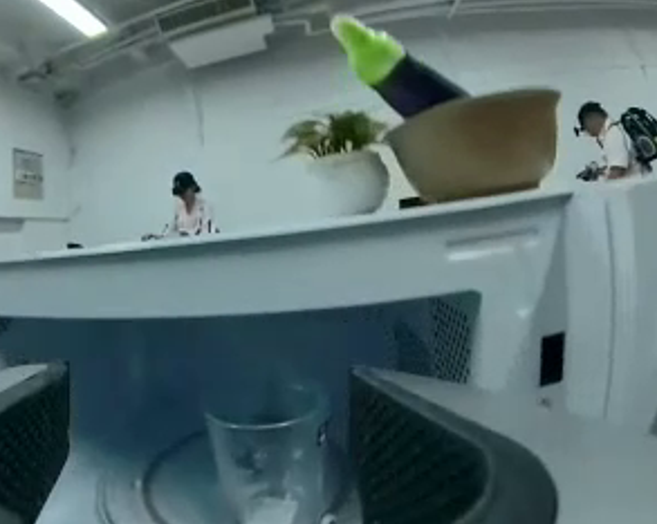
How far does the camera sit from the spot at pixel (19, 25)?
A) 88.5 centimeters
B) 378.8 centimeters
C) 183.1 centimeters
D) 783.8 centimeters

C) 183.1 centimeters

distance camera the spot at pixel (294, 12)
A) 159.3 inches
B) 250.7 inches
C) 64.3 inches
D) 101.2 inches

D) 101.2 inches

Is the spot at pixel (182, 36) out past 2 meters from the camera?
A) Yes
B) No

A) Yes

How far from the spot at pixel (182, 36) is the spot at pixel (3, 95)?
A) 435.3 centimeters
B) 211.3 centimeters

B) 211.3 centimeters

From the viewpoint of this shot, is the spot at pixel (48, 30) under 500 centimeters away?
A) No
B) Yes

B) Yes

